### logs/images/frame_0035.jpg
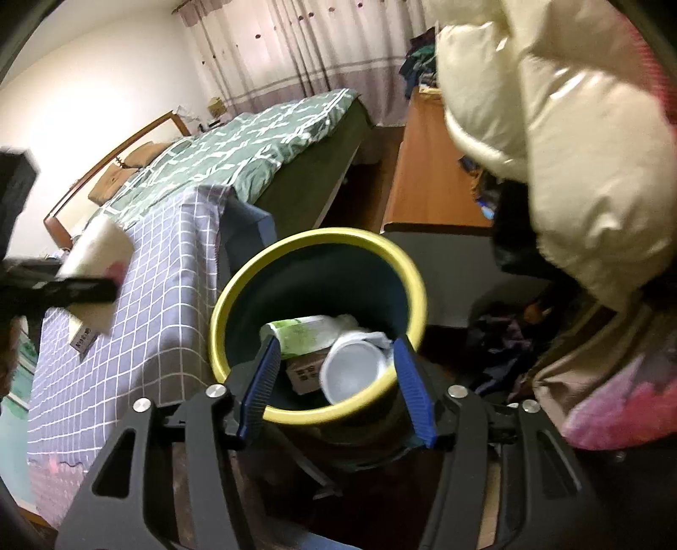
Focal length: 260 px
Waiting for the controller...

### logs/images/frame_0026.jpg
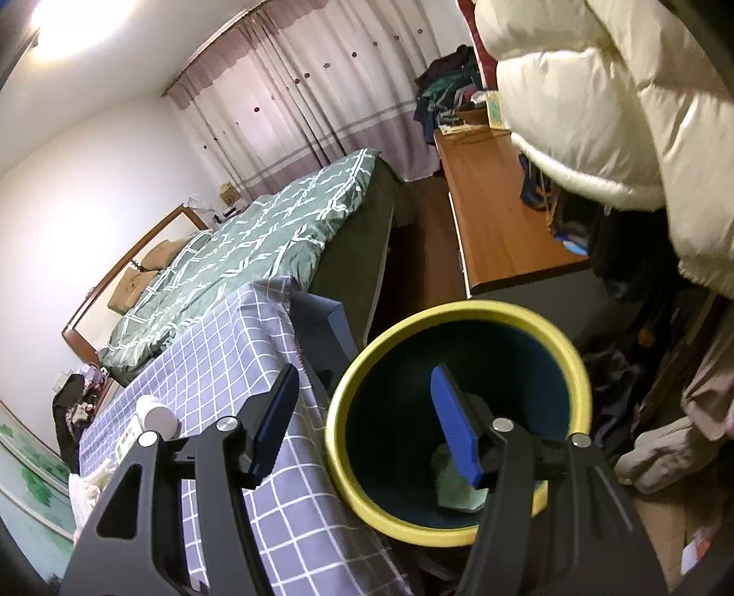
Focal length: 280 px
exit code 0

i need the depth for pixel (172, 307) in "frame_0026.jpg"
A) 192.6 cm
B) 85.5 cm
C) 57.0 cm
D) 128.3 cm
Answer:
D) 128.3 cm
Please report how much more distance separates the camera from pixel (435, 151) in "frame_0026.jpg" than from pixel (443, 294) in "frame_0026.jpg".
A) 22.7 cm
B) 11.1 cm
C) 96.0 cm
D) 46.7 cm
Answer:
C) 96.0 cm
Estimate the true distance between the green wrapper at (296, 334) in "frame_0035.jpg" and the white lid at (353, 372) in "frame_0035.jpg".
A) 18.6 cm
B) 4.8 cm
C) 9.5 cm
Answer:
C) 9.5 cm
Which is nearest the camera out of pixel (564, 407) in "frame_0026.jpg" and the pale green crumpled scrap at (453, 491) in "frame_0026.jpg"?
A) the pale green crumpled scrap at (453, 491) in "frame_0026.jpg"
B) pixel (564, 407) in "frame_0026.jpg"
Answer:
B) pixel (564, 407) in "frame_0026.jpg"
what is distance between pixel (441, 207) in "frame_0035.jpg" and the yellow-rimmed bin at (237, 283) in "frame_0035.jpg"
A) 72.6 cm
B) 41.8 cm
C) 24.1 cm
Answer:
B) 41.8 cm
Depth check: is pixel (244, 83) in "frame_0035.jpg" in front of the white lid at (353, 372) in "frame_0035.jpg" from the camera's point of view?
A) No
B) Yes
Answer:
A) No
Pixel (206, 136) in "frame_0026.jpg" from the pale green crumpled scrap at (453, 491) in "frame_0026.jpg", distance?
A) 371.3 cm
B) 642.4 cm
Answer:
A) 371.3 cm
